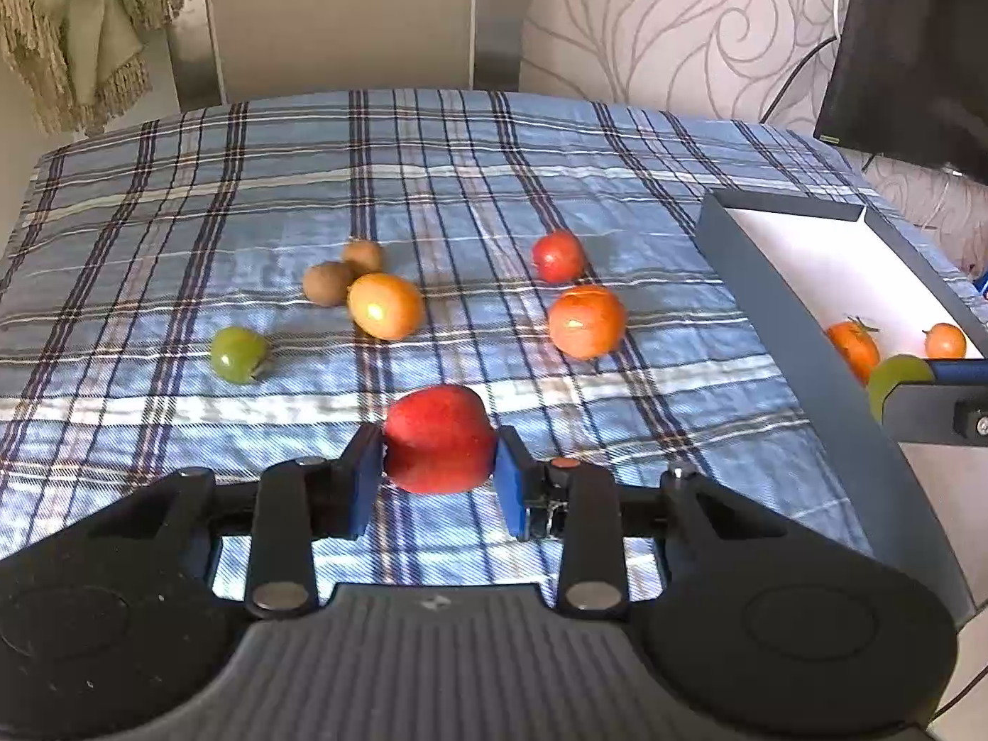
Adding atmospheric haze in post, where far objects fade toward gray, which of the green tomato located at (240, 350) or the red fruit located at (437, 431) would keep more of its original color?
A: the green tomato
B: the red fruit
B
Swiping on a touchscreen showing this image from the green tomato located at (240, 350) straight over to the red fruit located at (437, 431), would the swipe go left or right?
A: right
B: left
A
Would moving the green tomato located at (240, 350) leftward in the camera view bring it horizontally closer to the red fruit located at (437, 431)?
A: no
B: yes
A
